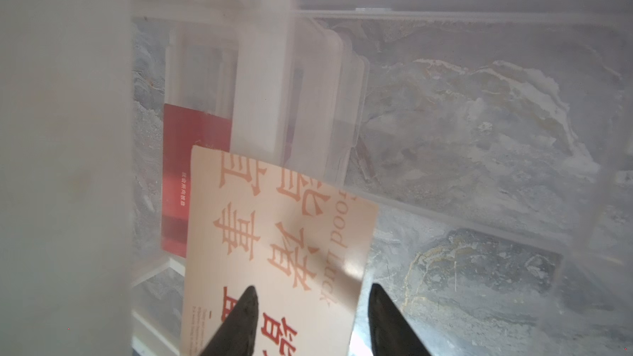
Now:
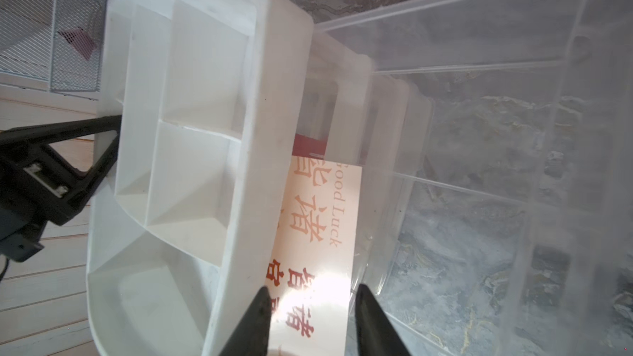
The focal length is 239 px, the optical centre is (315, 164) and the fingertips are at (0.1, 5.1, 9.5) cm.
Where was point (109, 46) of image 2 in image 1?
out of view
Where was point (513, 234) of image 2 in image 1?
[445, 210]
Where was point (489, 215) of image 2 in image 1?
[423, 193]
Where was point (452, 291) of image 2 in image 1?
[388, 273]
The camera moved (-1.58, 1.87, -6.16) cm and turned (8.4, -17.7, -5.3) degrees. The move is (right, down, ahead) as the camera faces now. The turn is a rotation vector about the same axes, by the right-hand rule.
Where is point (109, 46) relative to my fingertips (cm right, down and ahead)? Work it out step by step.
Same point in image 1: out of view, so can't triangulate
Depth by eye: about 18.2 cm
Right of the camera: about -15.8 cm
Down from the camera: about -8.4 cm
Offset = (right, down, depth) - fingertips = (-15.8, -8.4, 18.2) - (0.1, 5.1, 9.5) = (-15.9, -13.5, 8.7) cm
Is that point where the fingertips would close? no
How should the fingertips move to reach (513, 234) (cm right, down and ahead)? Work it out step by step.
Same point in image 1: (445, 210)
Lens distortion: small
Without the rotation = (445, 210) rotated by (-8.4, 17.7, 5.3) degrees = (567, 287)
Shift in x = 567 - 513 = 54 px
Pixels from centre = 567 - 315 = 252 px
Depth = (focal length * move right - pixels from centre * move ahead) / shift = (239 * (-1.58) - 252 * (-6.16)) / 54 = (-377.62 - (-1552.32)) / 54 = 1174.7 / 54 = 21.8 cm
Right of the camera: about 18.2 cm
Down from the camera: about 6.0 cm
Offset = (right, down, depth) - fingertips = (18.2, 6.0, 21.8) - (0.1, 5.1, 9.5) = (18.1, 0.9, 12.3) cm
Is that point where the fingertips would close? no
